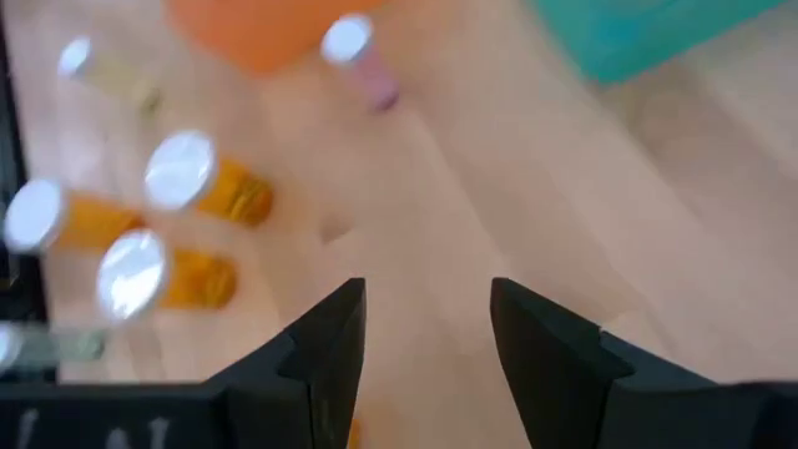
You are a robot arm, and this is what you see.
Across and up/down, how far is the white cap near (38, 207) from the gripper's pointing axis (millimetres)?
left: 234 and down: 21

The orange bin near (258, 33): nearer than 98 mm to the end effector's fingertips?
No.

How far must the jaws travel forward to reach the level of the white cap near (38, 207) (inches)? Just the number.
5.5

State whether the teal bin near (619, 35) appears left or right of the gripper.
right

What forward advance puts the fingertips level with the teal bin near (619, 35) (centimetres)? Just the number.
11.6

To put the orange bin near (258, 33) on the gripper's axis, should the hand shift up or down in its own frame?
up

